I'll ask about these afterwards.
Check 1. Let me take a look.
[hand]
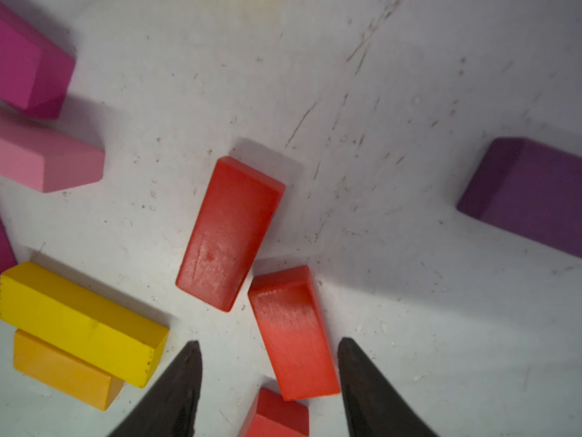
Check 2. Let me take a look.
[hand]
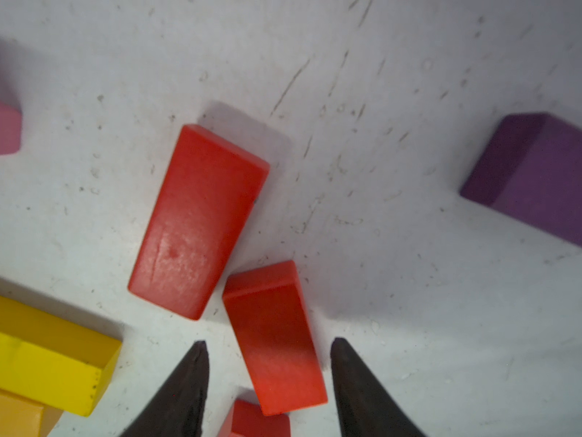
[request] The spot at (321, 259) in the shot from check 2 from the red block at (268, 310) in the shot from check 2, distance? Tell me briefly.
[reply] 28 millimeters or so.
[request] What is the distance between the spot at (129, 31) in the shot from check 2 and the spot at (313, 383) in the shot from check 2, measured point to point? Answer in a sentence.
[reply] They're about 137 millimeters apart.
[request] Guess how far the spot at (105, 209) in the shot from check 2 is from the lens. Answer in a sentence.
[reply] It's 88 millimeters away.
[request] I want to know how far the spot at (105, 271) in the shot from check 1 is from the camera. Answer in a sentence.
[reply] That's 127 millimeters.
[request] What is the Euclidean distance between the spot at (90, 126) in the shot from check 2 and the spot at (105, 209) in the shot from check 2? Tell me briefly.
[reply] Approximately 28 millimeters.
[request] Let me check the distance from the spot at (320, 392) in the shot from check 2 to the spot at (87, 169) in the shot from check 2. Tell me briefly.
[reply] 124 millimeters or so.
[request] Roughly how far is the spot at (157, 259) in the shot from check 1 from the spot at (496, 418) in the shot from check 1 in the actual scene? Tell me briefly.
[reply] About 192 millimeters apart.
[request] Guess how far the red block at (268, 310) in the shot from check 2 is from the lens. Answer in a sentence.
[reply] I'd estimate 91 millimeters.
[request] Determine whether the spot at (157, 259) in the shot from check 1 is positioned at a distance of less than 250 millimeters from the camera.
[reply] Yes.
